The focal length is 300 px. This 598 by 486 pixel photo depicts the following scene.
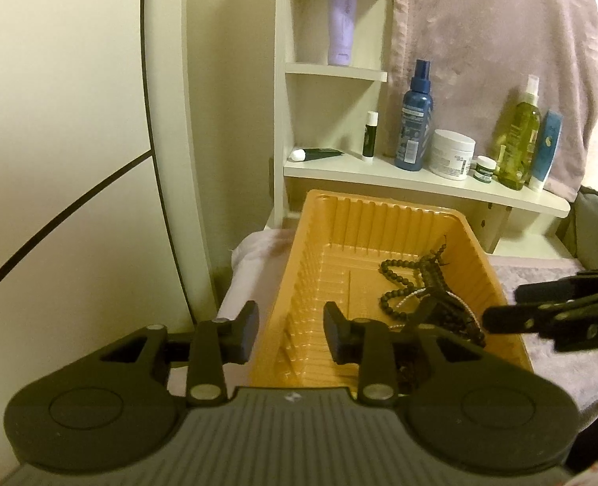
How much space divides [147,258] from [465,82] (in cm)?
57.2

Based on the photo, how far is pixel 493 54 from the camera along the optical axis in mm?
290

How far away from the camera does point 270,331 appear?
0.201 m

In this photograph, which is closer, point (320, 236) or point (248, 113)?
point (320, 236)

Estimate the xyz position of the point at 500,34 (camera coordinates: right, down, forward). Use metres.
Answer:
(0.295, -0.298, 0.268)

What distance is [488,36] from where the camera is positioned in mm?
276

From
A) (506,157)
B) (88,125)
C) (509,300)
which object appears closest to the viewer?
(88,125)

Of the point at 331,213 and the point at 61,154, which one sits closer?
the point at 61,154

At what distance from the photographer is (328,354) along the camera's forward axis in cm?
25.6

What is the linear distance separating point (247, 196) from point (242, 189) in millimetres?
16

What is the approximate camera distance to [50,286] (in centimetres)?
24.2

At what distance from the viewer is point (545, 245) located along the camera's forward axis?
1.392 ft

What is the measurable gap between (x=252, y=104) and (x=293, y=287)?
12.40 inches

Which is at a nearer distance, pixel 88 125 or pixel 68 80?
pixel 68 80

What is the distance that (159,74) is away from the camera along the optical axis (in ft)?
1.145

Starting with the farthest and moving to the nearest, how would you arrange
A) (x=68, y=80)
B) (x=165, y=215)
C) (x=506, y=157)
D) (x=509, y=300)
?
(x=165, y=215), (x=506, y=157), (x=509, y=300), (x=68, y=80)

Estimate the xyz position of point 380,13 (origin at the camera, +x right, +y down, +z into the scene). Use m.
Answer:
(0.115, -0.316, 0.304)

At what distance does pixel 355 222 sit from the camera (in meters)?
0.370

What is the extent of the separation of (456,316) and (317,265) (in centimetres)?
16.3

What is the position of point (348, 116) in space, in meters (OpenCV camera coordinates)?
(0.074, -0.186, 0.403)

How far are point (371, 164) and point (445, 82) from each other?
0.557 feet

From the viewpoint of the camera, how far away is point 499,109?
1.106 feet

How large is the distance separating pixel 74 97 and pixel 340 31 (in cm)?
32.3
